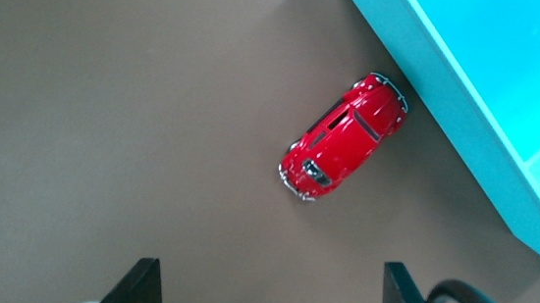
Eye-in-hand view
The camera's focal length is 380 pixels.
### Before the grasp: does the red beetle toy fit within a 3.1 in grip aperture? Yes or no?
Yes

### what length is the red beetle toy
Approximately 4.3 in

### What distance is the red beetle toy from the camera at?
Approximately 10.6 in

